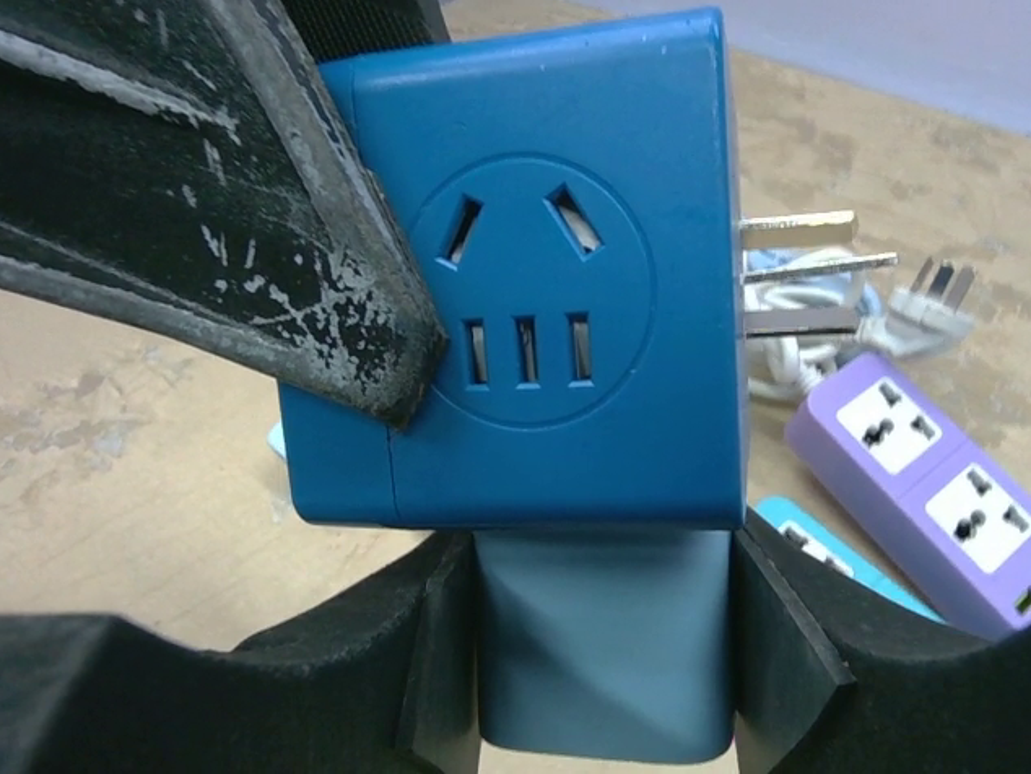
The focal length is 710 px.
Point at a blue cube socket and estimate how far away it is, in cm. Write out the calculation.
Position in the image: (545, 140)
Edges: (513, 36), (513, 526)
Size in pixels = 526 - 36 = 490 px
Real size: about 5.9 cm
Distance from the camera = focal length * real size / size in pixels = 710 * 5.9 / 490 = 8.5 cm
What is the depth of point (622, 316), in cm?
8.3
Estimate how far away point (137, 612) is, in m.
0.305
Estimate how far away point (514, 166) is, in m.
0.082
